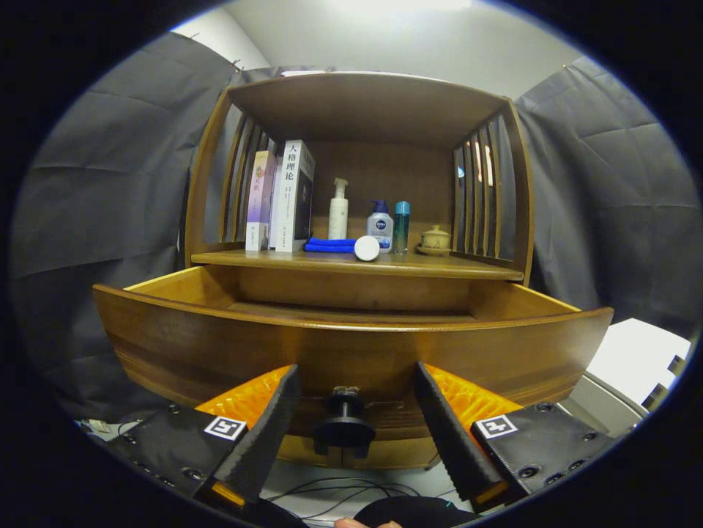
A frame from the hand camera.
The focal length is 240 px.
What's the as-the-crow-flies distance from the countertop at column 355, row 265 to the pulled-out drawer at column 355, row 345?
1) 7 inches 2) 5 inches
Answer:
1)
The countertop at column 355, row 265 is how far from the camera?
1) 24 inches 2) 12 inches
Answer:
2)
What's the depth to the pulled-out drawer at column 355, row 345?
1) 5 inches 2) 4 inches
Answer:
1)
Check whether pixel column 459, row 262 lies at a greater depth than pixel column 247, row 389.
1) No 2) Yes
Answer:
2)
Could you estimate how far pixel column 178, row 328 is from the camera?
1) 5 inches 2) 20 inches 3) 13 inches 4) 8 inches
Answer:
1)
